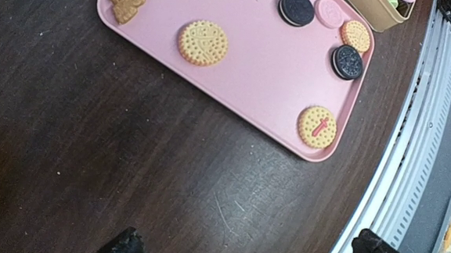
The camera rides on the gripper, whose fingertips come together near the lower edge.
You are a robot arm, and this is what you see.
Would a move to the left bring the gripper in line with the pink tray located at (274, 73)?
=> No.
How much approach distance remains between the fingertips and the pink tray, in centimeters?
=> ~21.4 centimeters.
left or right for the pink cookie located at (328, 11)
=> Right.
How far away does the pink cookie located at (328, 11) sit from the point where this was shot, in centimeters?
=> ~32.0 centimeters.
